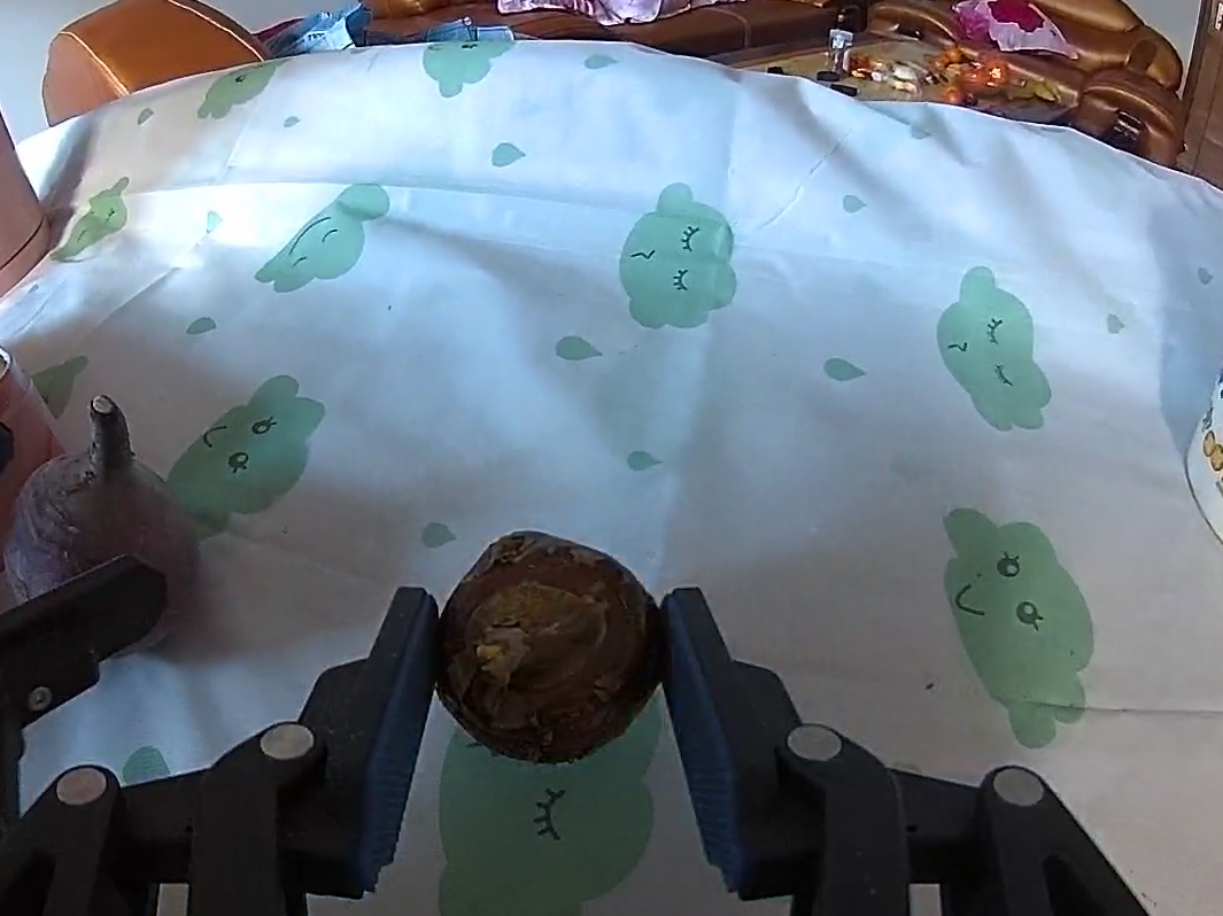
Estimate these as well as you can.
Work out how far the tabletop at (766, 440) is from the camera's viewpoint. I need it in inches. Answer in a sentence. The range from the camera to the tabletop at (766, 440) is 7.4 in.
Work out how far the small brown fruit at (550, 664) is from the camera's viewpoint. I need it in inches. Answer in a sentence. The range from the camera to the small brown fruit at (550, 664) is 4.0 in.
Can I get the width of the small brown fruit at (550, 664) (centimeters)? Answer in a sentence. Measured across, the small brown fruit at (550, 664) comes to 3.6 cm.
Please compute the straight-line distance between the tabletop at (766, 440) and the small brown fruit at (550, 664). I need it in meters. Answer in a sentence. The real-world distance between the tabletop at (766, 440) and the small brown fruit at (550, 664) is approximately 0.110 m.
